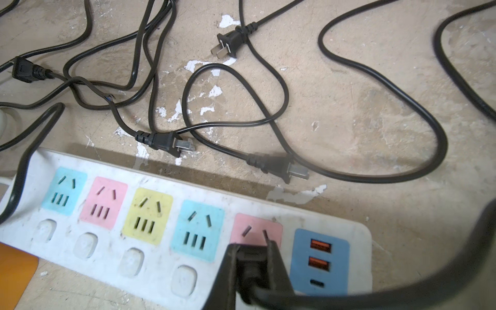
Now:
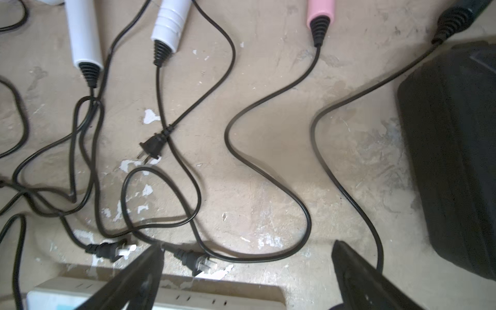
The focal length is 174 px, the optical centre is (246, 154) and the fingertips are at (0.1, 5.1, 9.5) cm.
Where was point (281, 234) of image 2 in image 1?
[399, 153]
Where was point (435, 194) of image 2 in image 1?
out of view
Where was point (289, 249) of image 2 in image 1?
[414, 171]
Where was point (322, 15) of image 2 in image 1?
out of view
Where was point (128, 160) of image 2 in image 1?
[195, 60]
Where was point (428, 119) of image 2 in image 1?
out of view
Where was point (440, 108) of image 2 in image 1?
out of view
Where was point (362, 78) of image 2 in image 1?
out of view
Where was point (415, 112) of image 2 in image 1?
out of view
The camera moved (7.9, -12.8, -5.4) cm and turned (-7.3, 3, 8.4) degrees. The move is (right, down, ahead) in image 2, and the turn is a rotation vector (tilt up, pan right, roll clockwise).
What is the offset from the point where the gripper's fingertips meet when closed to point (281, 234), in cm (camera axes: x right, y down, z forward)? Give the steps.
In image 1: (399, 153)
Lens distortion: small
Without the rotation = (399, 153) rotated by (7.3, -3, -8.4) degrees = (383, 110)
Parallax in y = 110 − 234 = -124 px
Pixels from centre = 110 − 154 = -44 px
Depth = (focal length × move down − pixels from centre × move ahead) / parallax = (174 × (-12.8) − (-44) × (-5.4)) / (-124) = (-2227.2 − 237.6) / (-124) = -2464.8 / (-124) = 19.9 cm
Right of the camera ≈ 4.0 cm
Down from the camera ≈ 8.5 cm
Offset = (right, down, depth) − fingertips = (4.0, 8.5, 19.9) − (0.1, 5.1, 9.5) = (3.9, 3.4, 10.4) cm
Between the fingers? no
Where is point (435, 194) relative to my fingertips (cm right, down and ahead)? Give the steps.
In image 1: out of view, so can't triangulate
Depth ≈ 17.4 cm
Right of the camera ≈ 18.9 cm
Down from the camera ≈ 3.8 cm
Offset = (right, down, depth) − fingertips = (18.9, 3.8, 17.4) − (0.1, 5.1, 9.5) = (18.8, -1.3, 7.9) cm
Between the fingers? no
